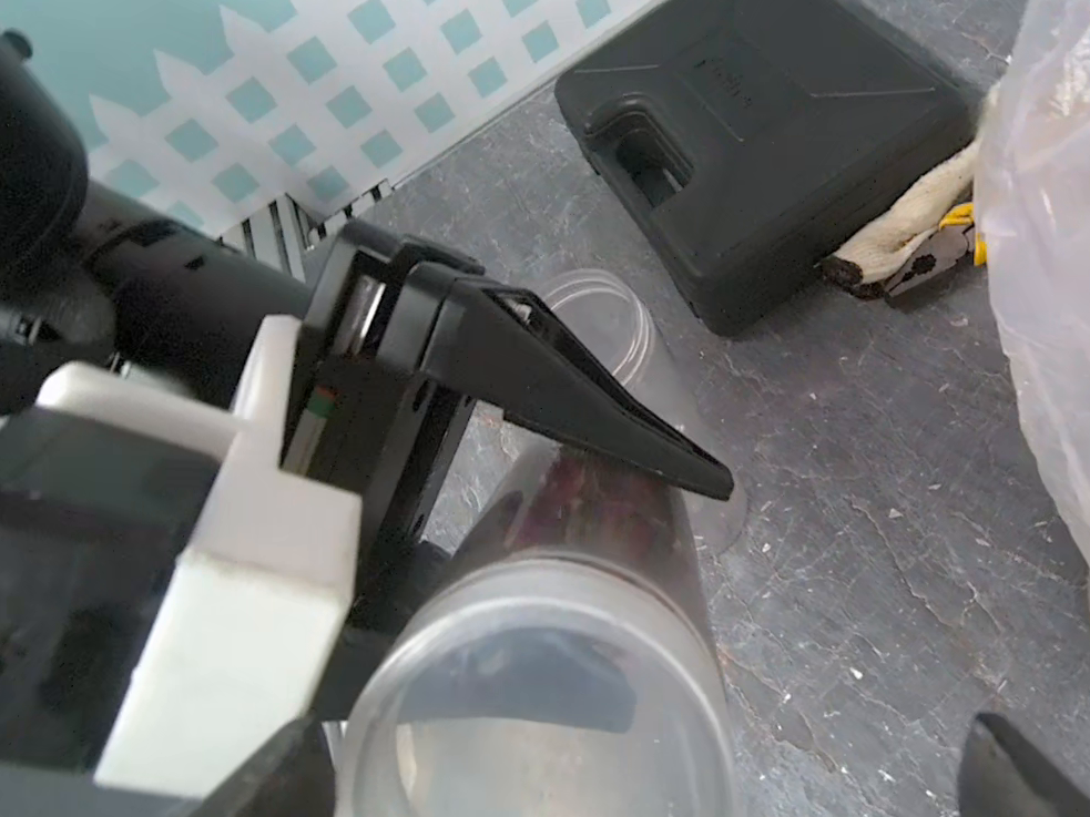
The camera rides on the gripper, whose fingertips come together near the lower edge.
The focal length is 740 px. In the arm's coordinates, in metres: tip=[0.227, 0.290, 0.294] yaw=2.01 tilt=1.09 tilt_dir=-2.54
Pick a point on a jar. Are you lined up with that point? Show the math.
Jar: pixel (579, 599)
Going straight down, the gripper lands at: (664, 784)
Gap right in the picture ~ -0.008 m
Gap up in the picture ~ 0.019 m
Picture right, in the arm's axes = (cos(yaw), sin(yaw)) = (cos(2.01), sin(2.01)) = (-0.425, 0.905)
Picture up, in the arm's axes = (-sin(yaw), cos(yaw)) = (-0.905, -0.425)
Move = gap right * picture right + gap up * picture up = -0.008 * (-0.425, 0.905) + 0.019 * (-0.905, -0.425) = (-0.014, -0.015) m
Target = tip + move = (0.227, 0.290) + (-0.014, -0.015) = (0.213, 0.275) m
Distance to move = sqrt((-0.014)**2 + (-0.015)**2) = 0.021 m
Lined up (within 0.02 m)? 0.021 >= 0.02, so no
